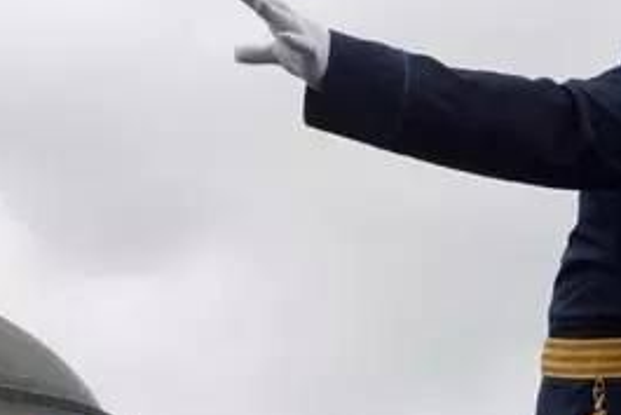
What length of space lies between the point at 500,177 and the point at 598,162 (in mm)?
188

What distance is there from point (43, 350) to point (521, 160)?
196 feet

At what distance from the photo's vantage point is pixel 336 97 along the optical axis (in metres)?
4.45

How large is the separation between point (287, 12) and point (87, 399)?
5858 centimetres

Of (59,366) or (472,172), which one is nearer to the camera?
(472,172)

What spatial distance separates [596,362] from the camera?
5.02m

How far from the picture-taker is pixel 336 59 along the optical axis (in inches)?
175

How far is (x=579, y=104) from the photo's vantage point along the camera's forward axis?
4.59m

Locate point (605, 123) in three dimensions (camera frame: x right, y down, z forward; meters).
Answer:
(0.55, -0.16, 4.60)

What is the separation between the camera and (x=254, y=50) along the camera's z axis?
441 centimetres

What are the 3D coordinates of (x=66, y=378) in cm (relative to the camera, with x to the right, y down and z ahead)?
(-629, 441, 6263)

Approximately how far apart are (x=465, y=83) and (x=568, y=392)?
843 millimetres

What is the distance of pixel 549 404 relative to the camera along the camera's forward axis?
16.8 ft

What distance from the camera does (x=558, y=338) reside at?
5.12 m

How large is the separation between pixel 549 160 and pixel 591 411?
691mm

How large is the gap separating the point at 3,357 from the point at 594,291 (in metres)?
57.0

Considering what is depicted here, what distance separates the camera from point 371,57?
4.48m

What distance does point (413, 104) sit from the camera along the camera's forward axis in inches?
176

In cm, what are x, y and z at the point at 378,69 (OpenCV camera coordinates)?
(12, -25, 447)

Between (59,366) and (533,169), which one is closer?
(533,169)
